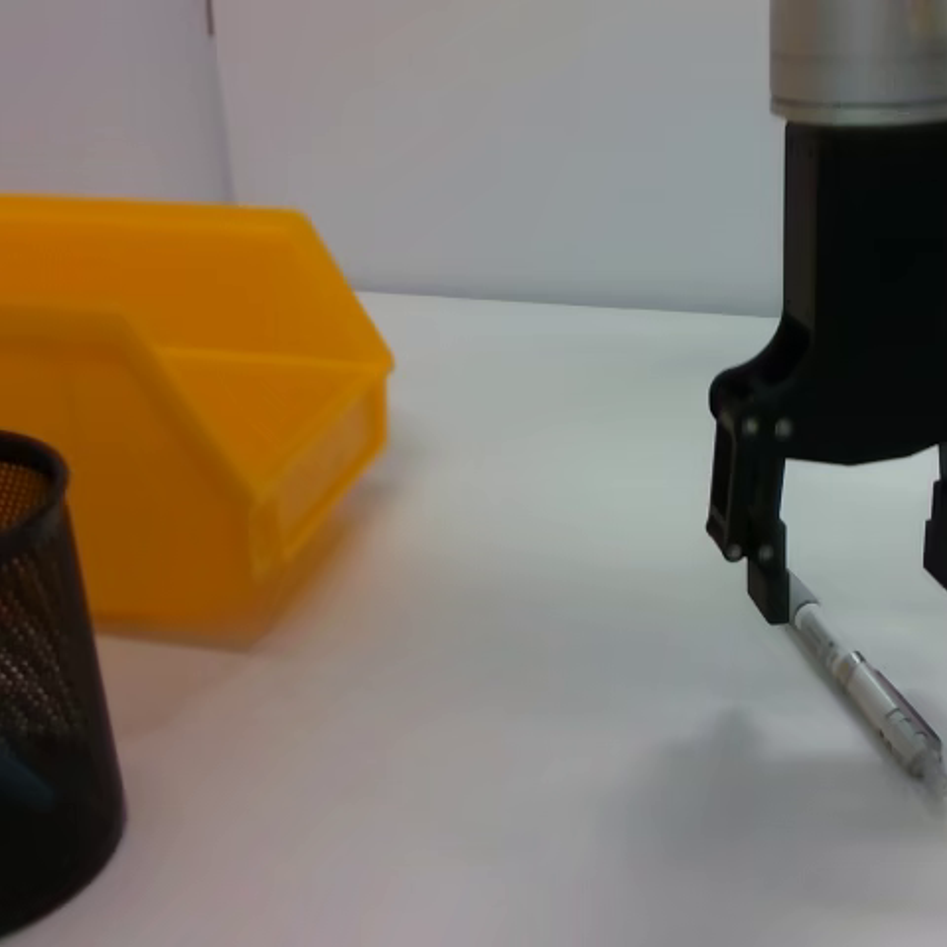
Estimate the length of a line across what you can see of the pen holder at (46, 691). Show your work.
Actual size ≈ 11.2 cm
Edge pixels: (61, 458), (61, 906)
Apparent size = 906 − 458 = 448 px
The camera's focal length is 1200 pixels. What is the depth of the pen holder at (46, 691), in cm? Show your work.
Depth = focal length × actual size / apparent size = 1200 × 11.2 / 448 = 30.0 cm
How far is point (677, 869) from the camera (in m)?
0.318
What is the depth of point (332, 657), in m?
0.406
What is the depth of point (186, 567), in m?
0.403
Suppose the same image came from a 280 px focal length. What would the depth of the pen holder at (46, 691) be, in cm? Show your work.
Depth = focal length × actual size / apparent size = 280 × 11.2 / 448 = 7.0 cm
